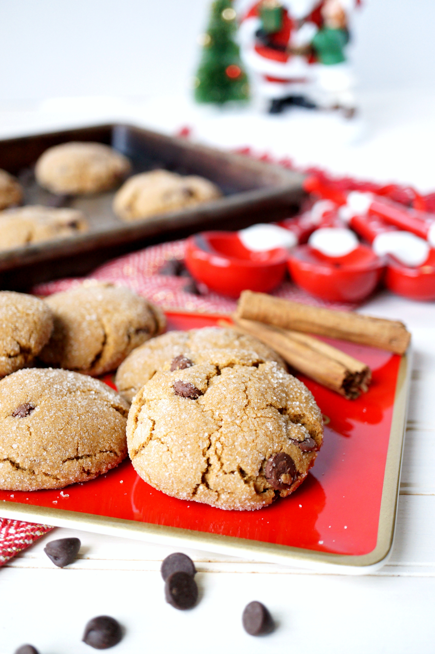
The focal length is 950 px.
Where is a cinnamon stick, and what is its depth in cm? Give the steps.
Position in the image: (324, 322)
Opposite edges: (239, 303), (410, 339)
Apparent size = √((410 - 239)² + (339 - 303)²) = 175 px
Physical size ≈ 7.6 cm
Depth = focal length × physical size / apparent size = 950 × 7.6 / 175 = 41.3 cm
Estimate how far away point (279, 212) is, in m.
0.540
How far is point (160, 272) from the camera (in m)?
0.488
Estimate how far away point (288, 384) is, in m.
0.342
